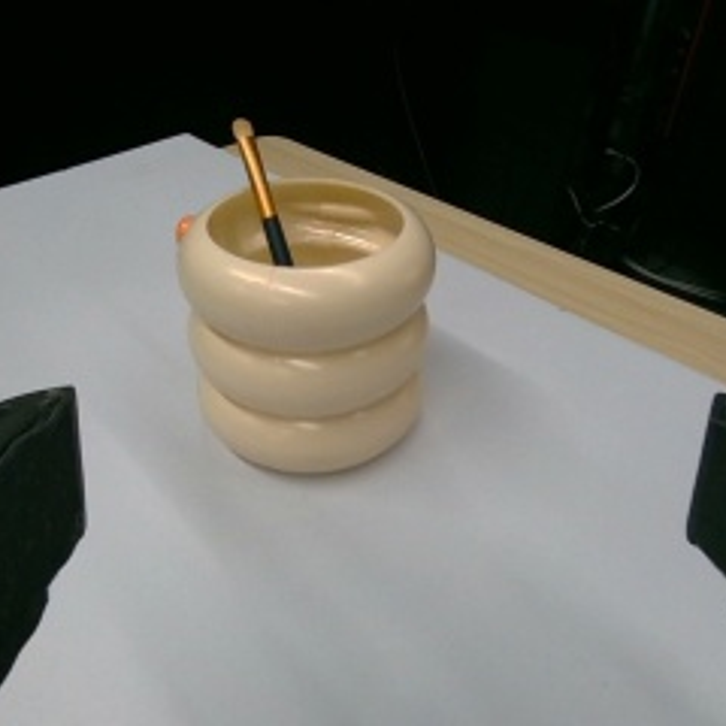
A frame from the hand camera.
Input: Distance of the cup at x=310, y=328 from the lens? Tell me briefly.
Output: It's roughly 0.229 meters from the lens.
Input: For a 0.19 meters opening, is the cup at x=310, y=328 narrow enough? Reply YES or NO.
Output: YES
